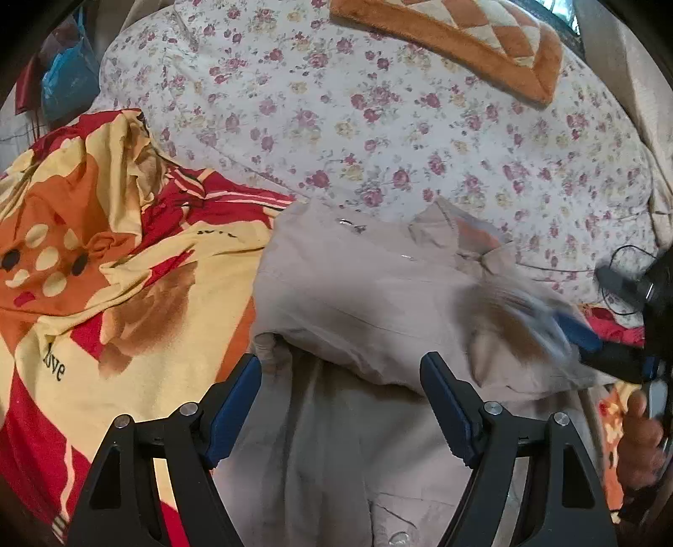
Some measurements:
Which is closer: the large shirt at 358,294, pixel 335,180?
large shirt at 358,294
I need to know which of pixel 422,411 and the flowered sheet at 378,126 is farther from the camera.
flowered sheet at 378,126
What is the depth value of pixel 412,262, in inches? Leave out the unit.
10.9
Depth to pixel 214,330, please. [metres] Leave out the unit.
0.188
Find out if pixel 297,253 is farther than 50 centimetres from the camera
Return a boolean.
false
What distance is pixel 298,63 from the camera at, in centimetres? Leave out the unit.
25.7
